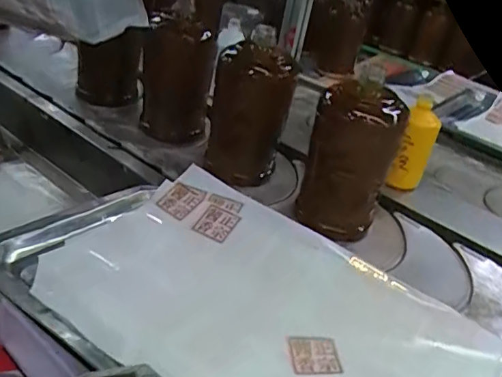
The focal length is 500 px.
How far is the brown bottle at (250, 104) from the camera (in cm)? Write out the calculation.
Endpoints: (266, 24), (238, 186)
Real size ≈ 19.6 cm
Size in the image = √((266 - 238)² + (186 - 24)²) = 164 px
Depth = focal length × real size / size in the image = 500 × 19.6 / 164 = 59.8 cm
